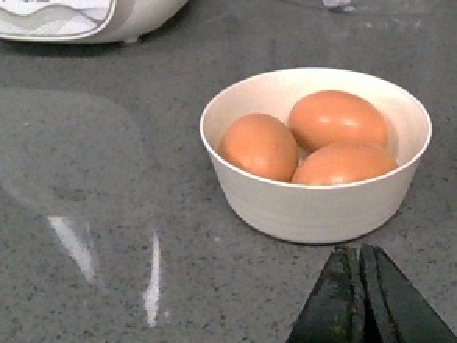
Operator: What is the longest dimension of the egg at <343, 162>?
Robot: roughly 4.7 cm
